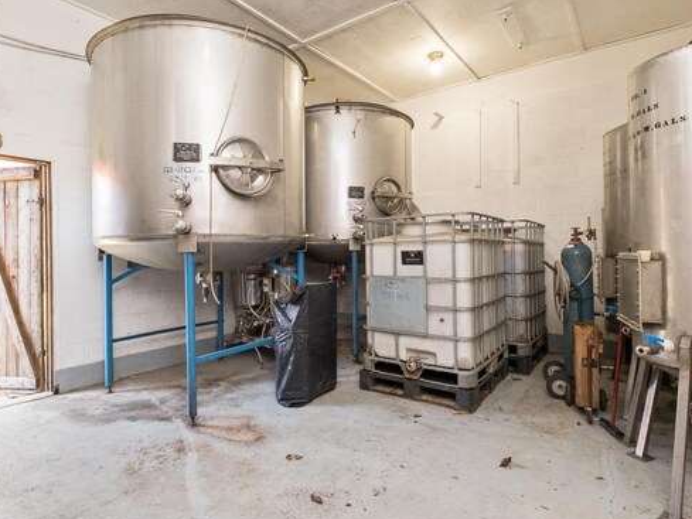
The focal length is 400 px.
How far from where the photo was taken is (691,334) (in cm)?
181

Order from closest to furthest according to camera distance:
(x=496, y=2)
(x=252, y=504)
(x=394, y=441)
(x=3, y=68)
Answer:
(x=252, y=504) < (x=394, y=441) < (x=3, y=68) < (x=496, y=2)

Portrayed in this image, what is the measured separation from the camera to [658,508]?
71.0 inches

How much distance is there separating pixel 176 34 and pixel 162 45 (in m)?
0.12

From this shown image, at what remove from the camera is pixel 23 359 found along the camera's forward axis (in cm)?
338

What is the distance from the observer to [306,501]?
6.04 ft

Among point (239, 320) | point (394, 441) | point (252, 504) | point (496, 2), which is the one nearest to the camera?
point (252, 504)

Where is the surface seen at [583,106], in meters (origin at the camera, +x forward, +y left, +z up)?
(4.66, -2.64, 1.69)

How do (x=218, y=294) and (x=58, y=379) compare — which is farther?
(x=218, y=294)

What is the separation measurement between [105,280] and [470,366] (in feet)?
10.3

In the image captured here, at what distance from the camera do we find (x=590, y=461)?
2.21m

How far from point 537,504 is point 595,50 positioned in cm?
479

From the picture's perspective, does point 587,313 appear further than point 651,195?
Yes

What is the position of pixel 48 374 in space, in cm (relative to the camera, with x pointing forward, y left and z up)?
(330, 254, -98)

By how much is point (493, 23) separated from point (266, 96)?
2.52m

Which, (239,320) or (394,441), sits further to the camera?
(239,320)

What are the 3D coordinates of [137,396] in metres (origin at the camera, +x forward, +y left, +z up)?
(3.26, 1.75, -1.16)

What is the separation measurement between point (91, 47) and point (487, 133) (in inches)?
170

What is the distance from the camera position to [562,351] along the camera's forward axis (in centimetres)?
476

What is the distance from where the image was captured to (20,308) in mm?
3491

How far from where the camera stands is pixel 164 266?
3.10m

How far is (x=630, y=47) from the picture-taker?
4.46 meters

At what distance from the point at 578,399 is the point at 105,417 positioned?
3369 millimetres
